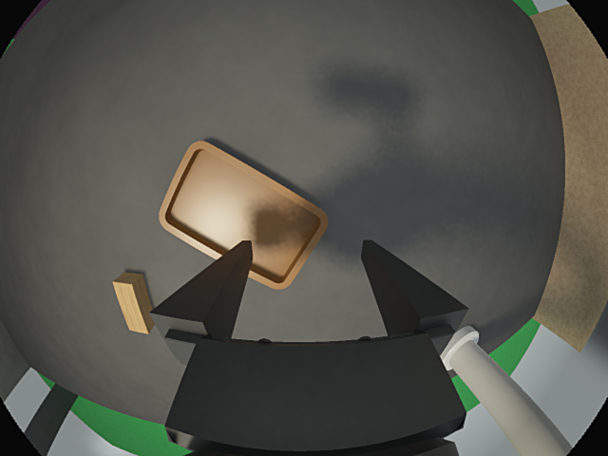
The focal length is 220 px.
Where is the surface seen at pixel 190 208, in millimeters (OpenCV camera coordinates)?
(-95, -16, 164)

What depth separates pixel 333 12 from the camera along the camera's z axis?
0.135 metres

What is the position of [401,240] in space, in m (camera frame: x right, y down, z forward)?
(0.098, 0.013, 0.202)

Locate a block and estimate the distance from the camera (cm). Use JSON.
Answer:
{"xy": [134, 301], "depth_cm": 15.5}

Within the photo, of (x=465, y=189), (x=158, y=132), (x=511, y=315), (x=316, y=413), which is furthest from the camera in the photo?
(x=511, y=315)

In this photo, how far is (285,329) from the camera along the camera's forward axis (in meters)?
0.209

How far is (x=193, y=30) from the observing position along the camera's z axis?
4.83 inches

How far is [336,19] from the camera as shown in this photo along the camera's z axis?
0.453ft

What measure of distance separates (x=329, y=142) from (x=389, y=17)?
0.173 metres

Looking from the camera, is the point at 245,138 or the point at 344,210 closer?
the point at 245,138

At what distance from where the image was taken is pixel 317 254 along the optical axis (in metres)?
0.192

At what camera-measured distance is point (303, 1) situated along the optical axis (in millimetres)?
128

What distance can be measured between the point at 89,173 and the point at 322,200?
0.792 ft

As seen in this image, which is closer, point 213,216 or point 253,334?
point 213,216

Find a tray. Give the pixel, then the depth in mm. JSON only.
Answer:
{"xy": [240, 212], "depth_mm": 171}

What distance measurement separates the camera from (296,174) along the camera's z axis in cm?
17.3

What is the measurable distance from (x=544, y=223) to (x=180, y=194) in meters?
0.637

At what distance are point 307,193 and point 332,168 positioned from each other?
30 millimetres

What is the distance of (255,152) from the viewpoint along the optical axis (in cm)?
16.3
